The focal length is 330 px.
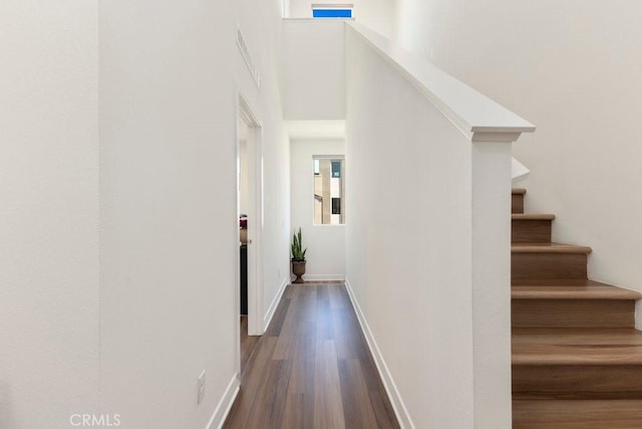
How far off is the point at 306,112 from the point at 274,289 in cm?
244

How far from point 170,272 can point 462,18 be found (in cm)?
349

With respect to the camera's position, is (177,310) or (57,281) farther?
(177,310)

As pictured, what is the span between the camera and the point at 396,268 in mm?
1887

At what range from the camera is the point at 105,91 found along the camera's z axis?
33.1 inches

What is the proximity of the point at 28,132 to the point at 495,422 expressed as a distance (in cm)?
147

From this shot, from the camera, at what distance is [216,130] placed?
175 centimetres

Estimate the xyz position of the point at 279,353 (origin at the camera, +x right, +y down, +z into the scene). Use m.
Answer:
(-0.34, 1.12, 2.64)

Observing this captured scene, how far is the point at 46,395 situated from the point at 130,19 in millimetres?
1027

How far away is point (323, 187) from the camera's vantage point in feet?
19.6

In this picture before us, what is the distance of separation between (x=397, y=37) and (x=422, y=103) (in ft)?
18.5

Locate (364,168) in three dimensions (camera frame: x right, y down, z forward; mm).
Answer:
(402, -425, 3018)

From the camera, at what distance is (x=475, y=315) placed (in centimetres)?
95

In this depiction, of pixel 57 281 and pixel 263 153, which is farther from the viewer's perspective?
pixel 263 153

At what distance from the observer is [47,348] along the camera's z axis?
0.82 meters

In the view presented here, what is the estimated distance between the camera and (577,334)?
1.46 metres

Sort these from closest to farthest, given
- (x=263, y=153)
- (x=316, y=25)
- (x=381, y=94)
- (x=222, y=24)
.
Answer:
1. (x=222, y=24)
2. (x=381, y=94)
3. (x=263, y=153)
4. (x=316, y=25)

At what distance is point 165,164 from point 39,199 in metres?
0.40

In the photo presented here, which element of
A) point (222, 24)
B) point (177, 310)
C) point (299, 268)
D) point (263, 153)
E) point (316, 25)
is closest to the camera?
point (177, 310)

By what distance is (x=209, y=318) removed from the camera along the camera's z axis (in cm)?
161

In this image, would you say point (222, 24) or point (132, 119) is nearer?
point (132, 119)

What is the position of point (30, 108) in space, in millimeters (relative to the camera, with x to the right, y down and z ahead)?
(-723, -265, 815)

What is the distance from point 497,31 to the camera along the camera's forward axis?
8.61 feet
